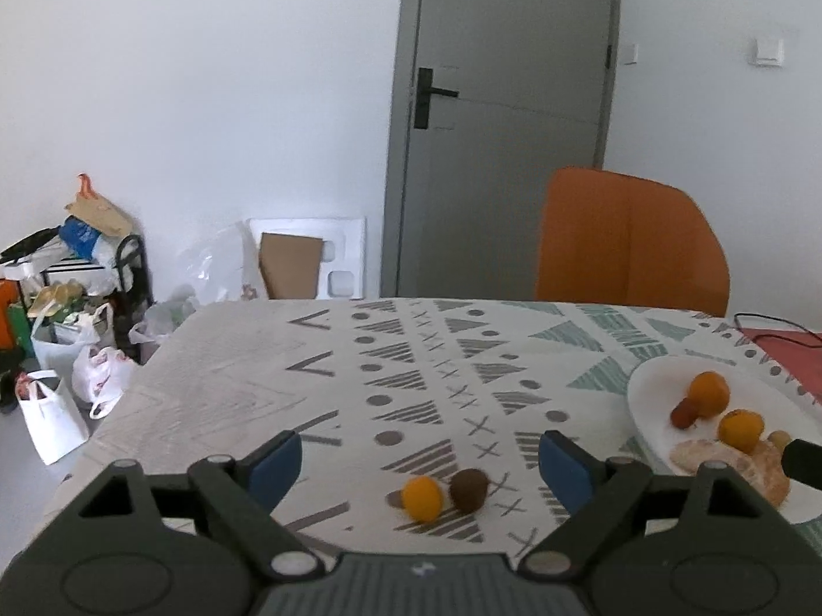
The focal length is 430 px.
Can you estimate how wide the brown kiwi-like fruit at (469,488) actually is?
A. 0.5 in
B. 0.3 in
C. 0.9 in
C
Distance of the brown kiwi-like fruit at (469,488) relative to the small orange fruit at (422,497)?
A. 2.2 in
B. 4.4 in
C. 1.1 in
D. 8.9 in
C
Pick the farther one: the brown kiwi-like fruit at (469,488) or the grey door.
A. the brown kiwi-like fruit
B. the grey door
B
